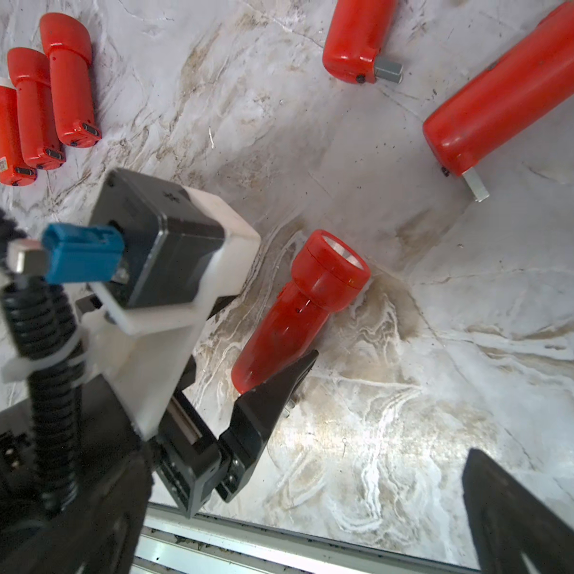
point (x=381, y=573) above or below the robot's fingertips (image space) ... below
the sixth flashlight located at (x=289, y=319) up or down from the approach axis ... down
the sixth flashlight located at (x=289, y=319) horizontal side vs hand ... left
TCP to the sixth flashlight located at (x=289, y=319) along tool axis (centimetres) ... 11.5
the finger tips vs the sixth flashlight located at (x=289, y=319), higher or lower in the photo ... lower
